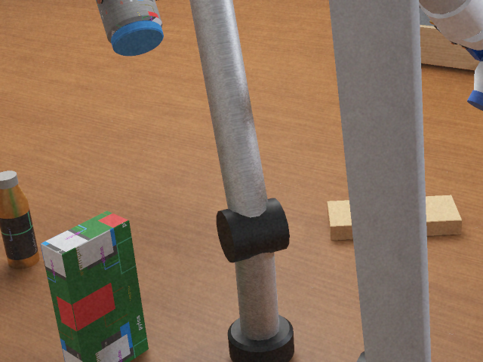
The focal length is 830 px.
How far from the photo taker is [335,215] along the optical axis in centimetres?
119.0

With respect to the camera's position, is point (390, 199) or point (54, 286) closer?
point (390, 199)

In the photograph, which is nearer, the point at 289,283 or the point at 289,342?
the point at 289,342

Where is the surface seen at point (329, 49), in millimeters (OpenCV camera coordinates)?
(208, -311, 1967)

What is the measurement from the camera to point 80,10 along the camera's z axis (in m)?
2.49

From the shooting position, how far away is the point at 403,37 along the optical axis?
0.47 m

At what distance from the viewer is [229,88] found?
0.84m

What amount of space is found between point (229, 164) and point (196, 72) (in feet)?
3.49

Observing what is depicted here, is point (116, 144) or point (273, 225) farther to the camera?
point (116, 144)

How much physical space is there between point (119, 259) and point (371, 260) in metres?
0.41

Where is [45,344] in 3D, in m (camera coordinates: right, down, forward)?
(-0.236, 0.197, 1.004)

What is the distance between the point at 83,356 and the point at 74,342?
1.9cm

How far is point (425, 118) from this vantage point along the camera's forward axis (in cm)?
154.6

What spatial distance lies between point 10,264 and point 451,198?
63.7 centimetres

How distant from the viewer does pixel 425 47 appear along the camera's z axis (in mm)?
1774

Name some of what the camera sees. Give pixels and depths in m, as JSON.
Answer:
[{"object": "box", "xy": [96, 291], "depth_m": 0.894}, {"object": "bottle", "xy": [16, 224], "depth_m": 1.137}]

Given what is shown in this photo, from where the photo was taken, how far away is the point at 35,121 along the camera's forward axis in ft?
5.51

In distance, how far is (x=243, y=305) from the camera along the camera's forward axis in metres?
0.91
